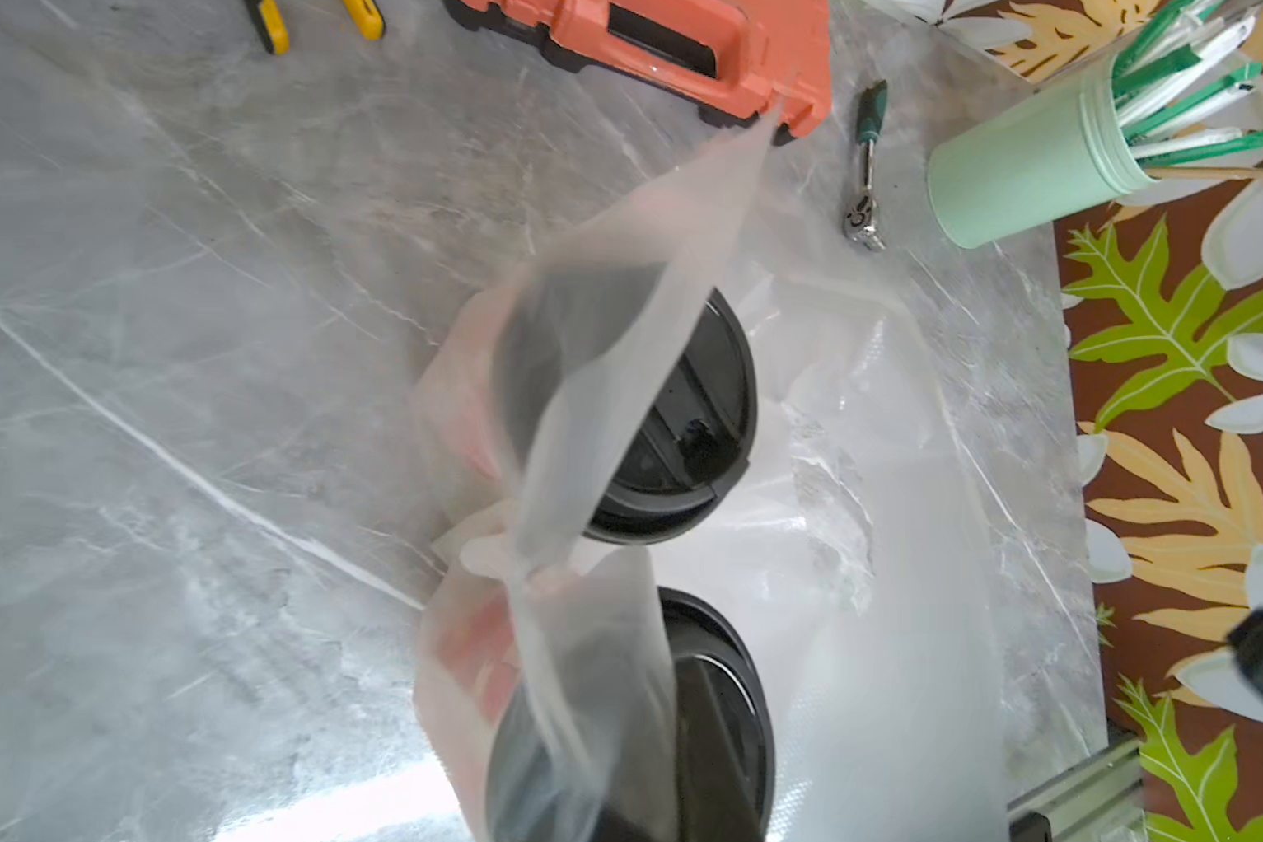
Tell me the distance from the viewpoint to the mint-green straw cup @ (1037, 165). 18.4 inches
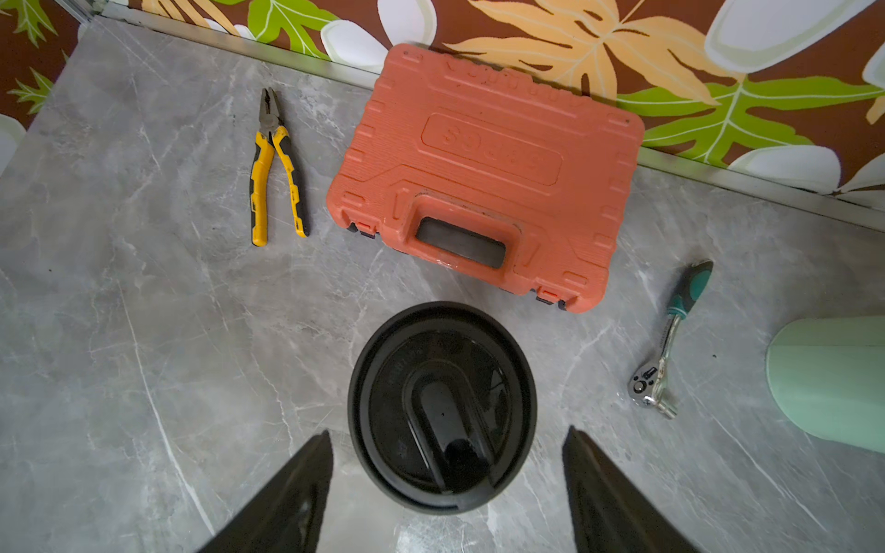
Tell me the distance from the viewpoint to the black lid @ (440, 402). 5.2 inches
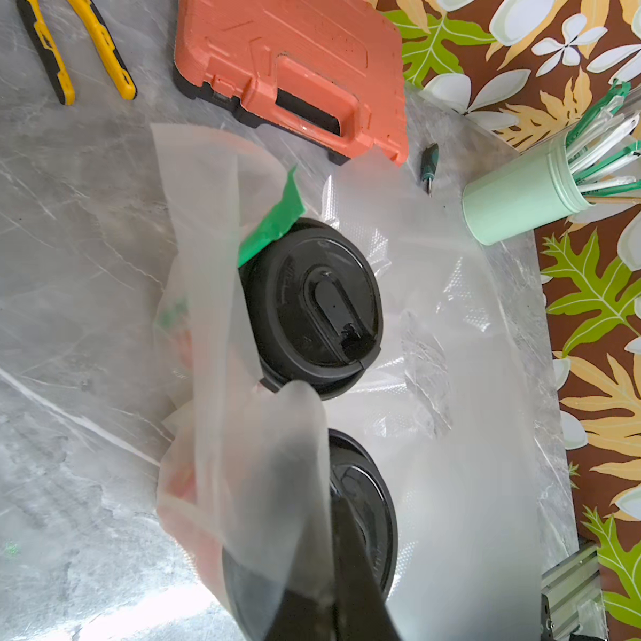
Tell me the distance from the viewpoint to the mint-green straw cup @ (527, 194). 20.2 inches
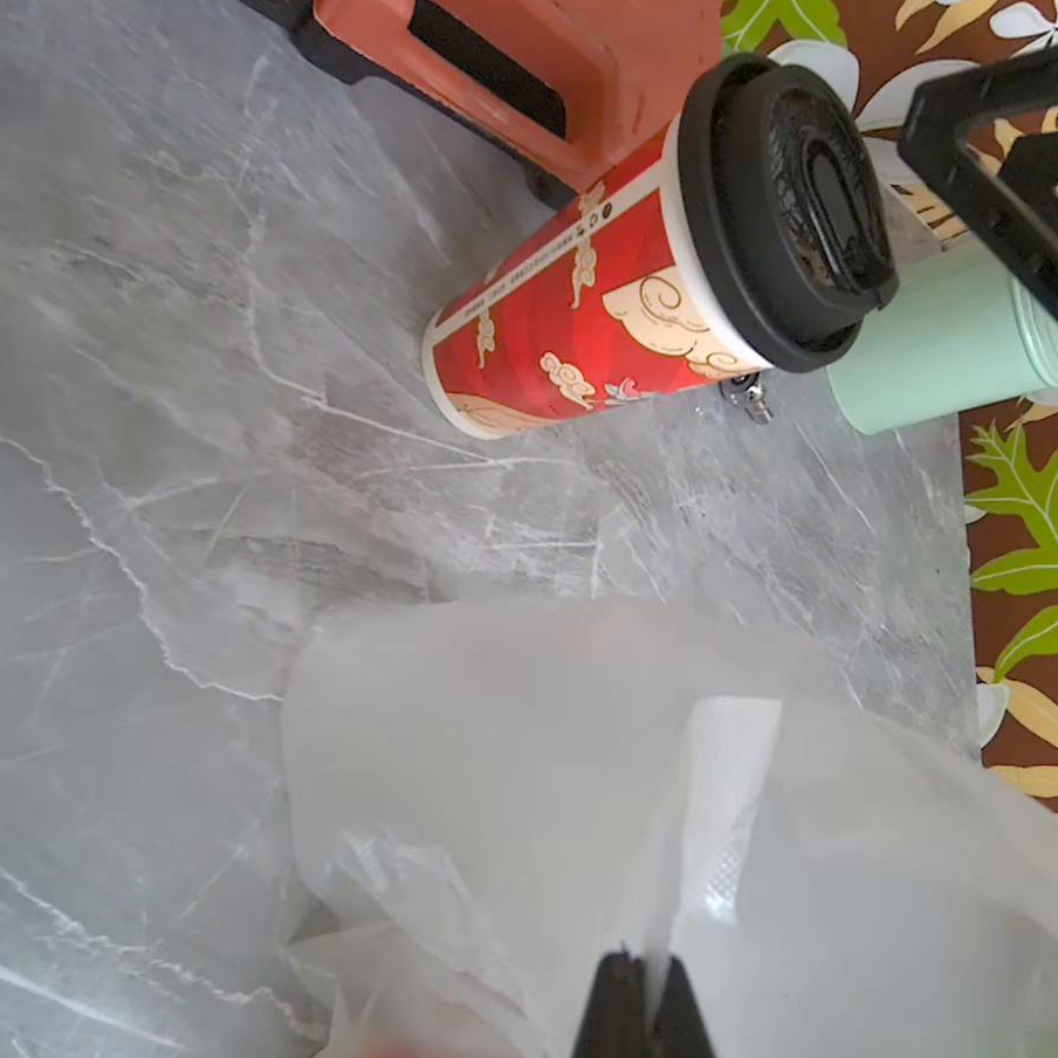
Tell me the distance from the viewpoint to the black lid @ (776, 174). 8.4 inches
